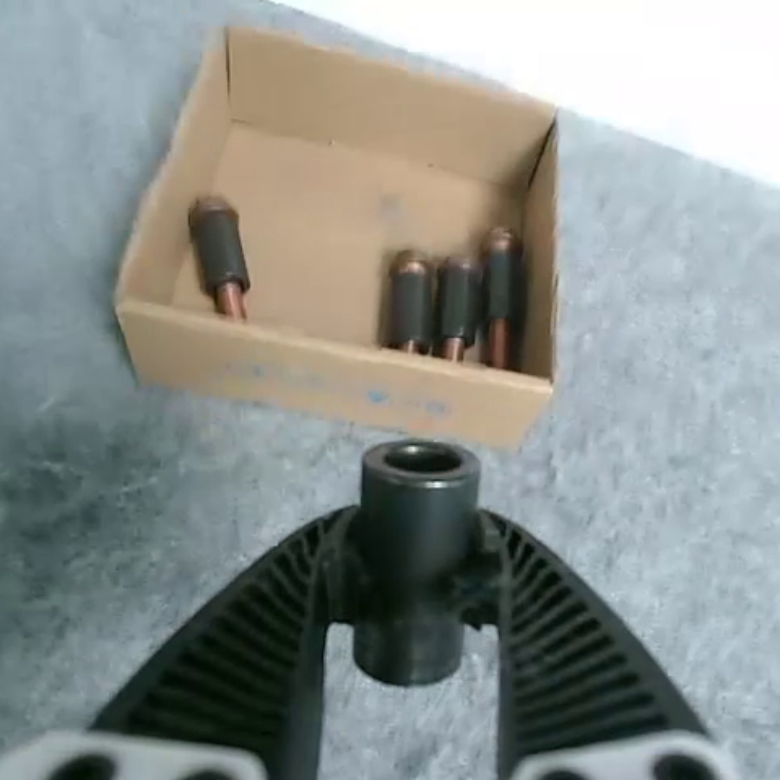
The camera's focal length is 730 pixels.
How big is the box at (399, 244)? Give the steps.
Physical size ≈ 15.7 cm
Edge pixels: (145, 195), (554, 274)
Size in the image = √((554 - 145)² + (274 - 195)²) = 417 px
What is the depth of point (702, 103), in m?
0.407
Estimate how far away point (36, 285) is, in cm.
29.2
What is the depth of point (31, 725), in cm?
22.0
